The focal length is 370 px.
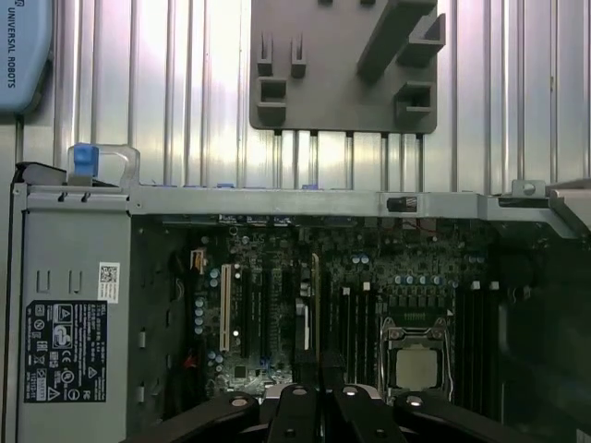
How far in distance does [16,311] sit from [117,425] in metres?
0.096

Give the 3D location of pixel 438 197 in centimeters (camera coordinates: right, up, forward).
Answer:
(9.3, 1.9, 23.7)

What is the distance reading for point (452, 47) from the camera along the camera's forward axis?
0.416 metres

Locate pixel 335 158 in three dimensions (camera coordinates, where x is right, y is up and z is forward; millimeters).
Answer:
(46, 76, 405)

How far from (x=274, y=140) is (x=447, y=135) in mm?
195

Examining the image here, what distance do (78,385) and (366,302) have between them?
10.33 inches

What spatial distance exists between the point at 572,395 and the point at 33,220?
0.412m

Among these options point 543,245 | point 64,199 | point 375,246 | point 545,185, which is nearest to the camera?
point 64,199

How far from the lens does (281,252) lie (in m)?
0.382

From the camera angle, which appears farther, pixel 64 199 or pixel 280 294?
pixel 280 294

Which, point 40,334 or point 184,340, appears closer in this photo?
point 40,334

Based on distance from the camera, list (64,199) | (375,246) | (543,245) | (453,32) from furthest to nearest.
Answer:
(453,32) → (375,246) → (543,245) → (64,199)

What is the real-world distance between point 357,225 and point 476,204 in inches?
5.99

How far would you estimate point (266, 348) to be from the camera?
1.224 ft

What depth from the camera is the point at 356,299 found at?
1.249ft

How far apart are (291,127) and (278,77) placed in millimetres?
57

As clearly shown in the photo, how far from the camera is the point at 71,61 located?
0.394 metres

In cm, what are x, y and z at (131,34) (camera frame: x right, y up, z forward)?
(-17.9, 21.3, 40.0)

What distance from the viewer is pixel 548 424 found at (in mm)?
315

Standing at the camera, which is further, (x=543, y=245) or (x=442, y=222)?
(x=442, y=222)

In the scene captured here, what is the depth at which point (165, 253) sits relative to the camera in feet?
1.003

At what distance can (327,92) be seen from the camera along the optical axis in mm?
401

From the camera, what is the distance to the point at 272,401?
0.367 ft
